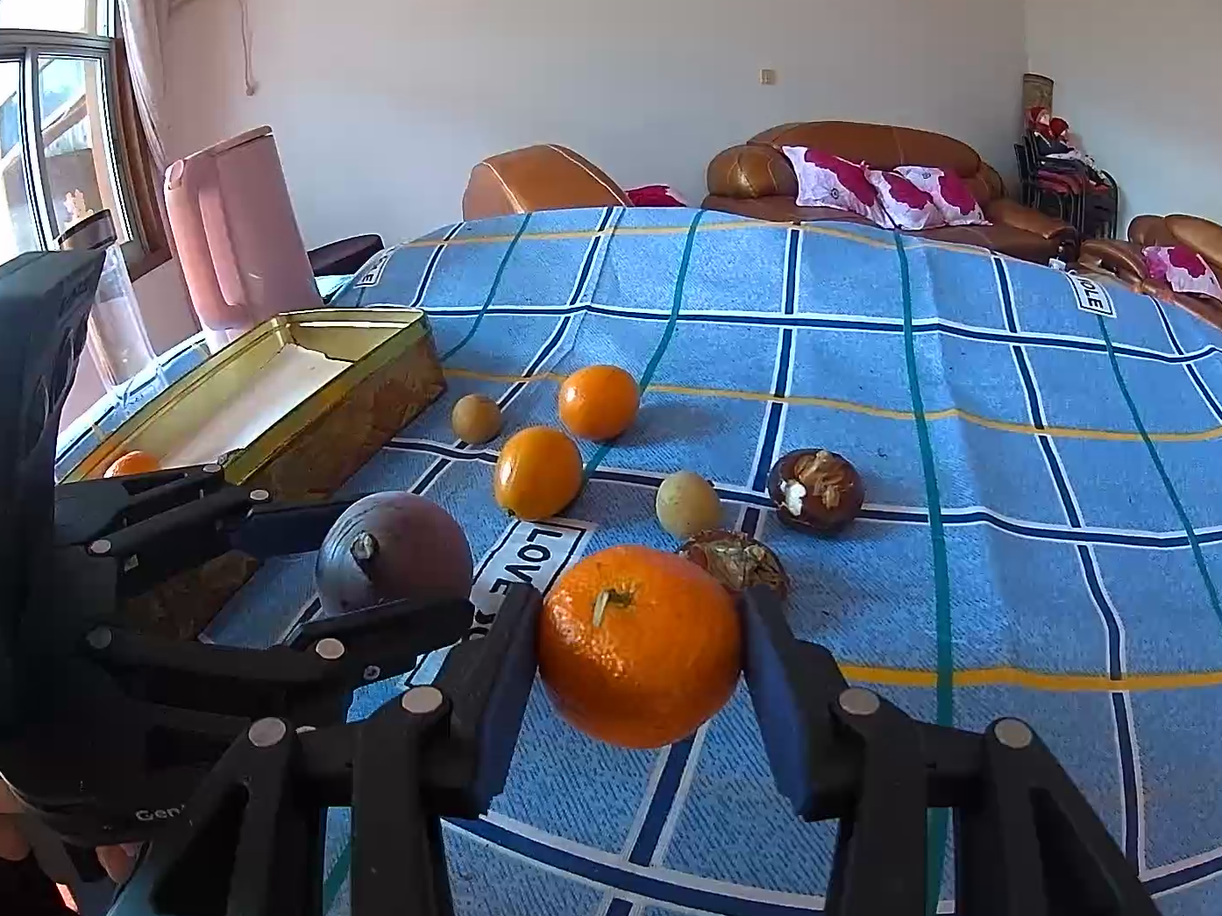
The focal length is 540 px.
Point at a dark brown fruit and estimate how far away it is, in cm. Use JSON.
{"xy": [393, 544], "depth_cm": 13.9}
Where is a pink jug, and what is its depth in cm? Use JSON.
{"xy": [242, 252], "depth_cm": 36.8}
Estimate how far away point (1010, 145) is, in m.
2.755
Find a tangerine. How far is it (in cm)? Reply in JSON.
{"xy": [641, 631], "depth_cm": 9.6}
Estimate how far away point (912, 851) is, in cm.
4.4
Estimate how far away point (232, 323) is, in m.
0.368
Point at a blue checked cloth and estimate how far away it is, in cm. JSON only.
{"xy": [1090, 544], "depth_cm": 17.2}
